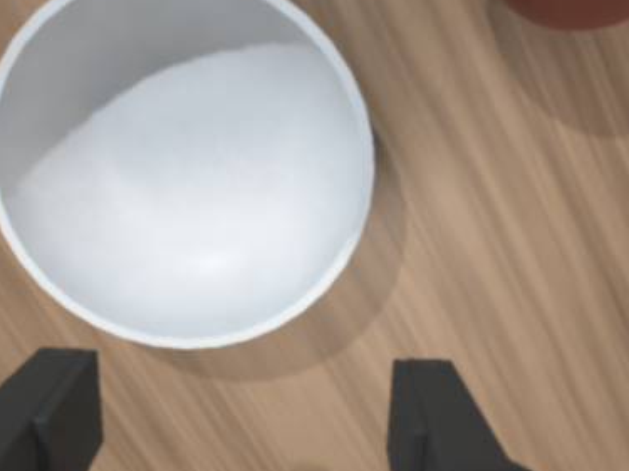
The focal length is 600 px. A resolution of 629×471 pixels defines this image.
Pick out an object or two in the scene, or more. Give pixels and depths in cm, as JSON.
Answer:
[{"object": "bowl", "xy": [176, 155], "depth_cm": 18.8}]

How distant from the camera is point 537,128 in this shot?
0.622ft

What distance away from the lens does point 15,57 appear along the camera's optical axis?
0.505 feet

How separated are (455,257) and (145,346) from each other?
0.111 meters

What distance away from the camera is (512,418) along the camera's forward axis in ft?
0.722

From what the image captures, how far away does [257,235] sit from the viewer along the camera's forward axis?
7.62 inches

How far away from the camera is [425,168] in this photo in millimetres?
193

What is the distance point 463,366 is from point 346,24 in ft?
0.402

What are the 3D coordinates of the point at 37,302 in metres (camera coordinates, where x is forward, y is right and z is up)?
(0.206, -0.095, -0.023)

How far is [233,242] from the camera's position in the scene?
7.67 inches

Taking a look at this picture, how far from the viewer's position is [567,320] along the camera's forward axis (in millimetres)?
209

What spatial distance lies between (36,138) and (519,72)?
0.146 meters

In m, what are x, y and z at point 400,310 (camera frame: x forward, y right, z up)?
(0.208, 0.029, -0.026)

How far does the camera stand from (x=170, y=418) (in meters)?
0.220
